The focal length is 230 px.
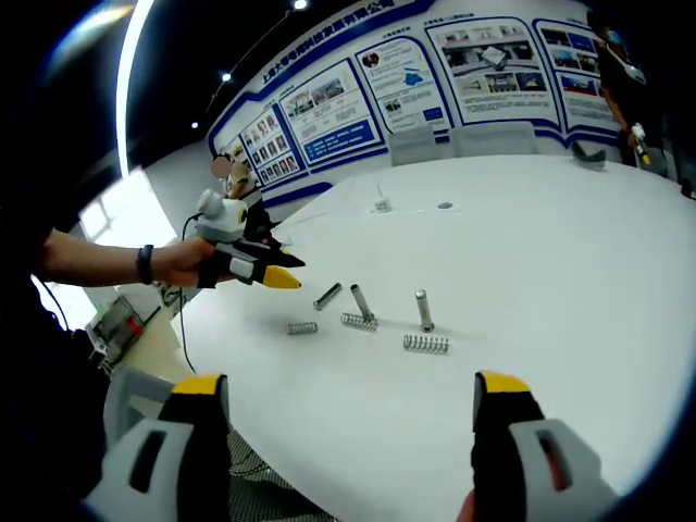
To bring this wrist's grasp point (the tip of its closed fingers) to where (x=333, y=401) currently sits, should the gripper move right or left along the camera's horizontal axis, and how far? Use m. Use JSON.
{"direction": "left", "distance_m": 0.024}

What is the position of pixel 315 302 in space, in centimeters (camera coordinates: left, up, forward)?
(5.8, -5.4, 36.3)

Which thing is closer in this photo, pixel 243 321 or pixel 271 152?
pixel 243 321

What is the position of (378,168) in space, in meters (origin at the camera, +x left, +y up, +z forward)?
(-0.300, 1.122, 2.345)

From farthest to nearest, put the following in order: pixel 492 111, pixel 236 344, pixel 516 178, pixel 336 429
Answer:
pixel 492 111
pixel 516 178
pixel 236 344
pixel 336 429

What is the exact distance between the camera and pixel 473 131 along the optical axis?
2.572 ft

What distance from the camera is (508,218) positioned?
374mm

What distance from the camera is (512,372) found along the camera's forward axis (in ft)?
0.55

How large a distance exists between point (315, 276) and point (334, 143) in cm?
245.0

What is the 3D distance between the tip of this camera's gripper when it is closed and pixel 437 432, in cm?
11.4

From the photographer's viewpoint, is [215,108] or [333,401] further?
[215,108]

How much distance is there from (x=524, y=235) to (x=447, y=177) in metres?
0.45

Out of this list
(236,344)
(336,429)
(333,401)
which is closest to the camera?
(336,429)

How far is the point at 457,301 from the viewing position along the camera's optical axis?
272 millimetres

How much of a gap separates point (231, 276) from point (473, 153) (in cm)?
106.8

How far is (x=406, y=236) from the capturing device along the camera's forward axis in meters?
0.46

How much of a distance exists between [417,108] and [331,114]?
0.98 meters

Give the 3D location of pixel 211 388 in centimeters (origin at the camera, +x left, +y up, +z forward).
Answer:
(6.1, -5.2, 7.6)

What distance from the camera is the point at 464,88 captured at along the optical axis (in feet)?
4.31

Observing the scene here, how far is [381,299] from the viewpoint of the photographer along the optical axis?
33.2 cm

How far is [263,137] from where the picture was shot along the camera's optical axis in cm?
281.4

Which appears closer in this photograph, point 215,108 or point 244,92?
point 244,92

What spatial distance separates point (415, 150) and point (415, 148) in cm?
2.1

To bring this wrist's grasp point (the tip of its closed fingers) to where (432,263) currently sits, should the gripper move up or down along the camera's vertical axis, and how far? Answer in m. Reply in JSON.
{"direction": "up", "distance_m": 0.071}

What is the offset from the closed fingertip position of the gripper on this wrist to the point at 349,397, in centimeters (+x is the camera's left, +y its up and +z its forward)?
(0.6, -7.6, 9.4)

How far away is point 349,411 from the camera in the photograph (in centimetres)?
20.4

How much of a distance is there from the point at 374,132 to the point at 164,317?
402.5cm
